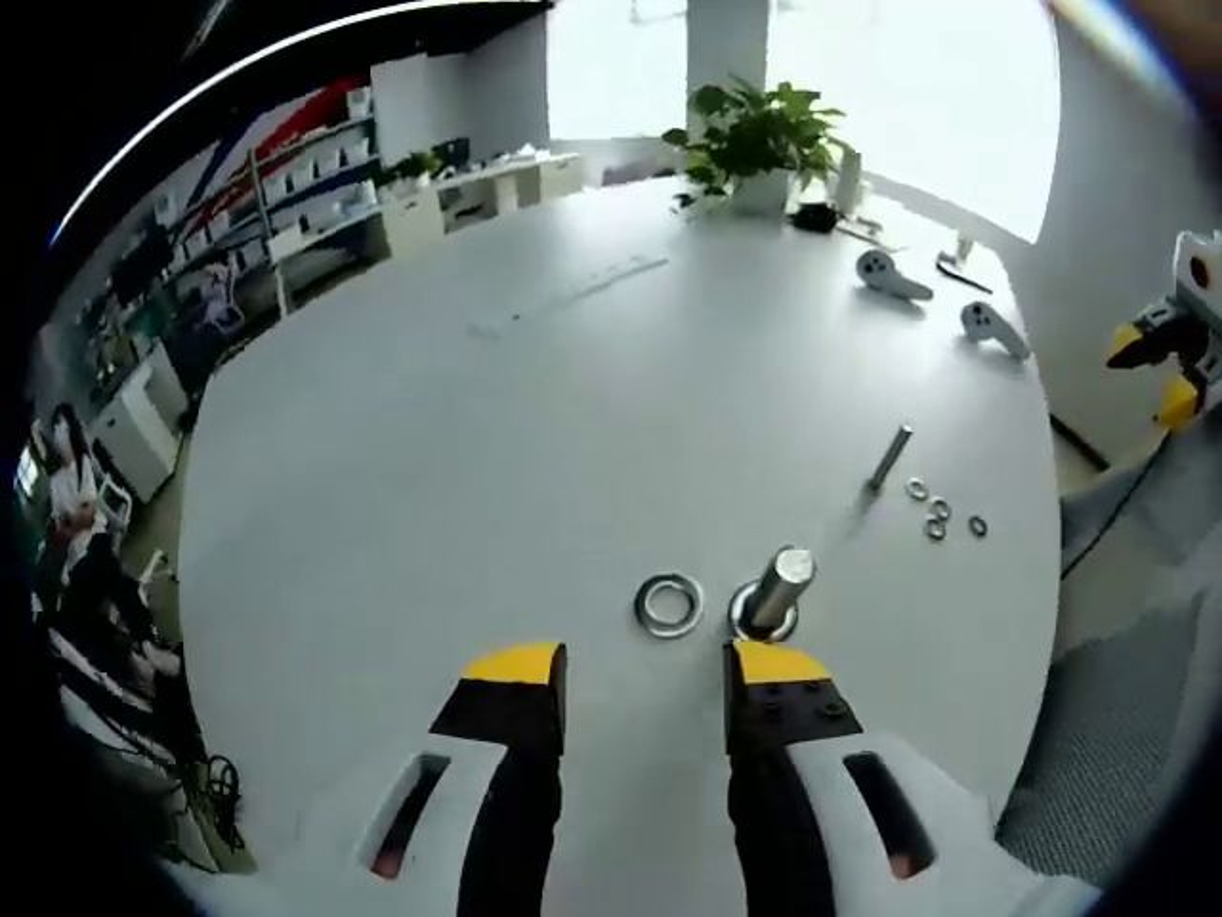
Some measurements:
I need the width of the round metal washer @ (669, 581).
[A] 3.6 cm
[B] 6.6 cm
A

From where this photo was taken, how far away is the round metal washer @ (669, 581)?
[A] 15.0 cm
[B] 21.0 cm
B

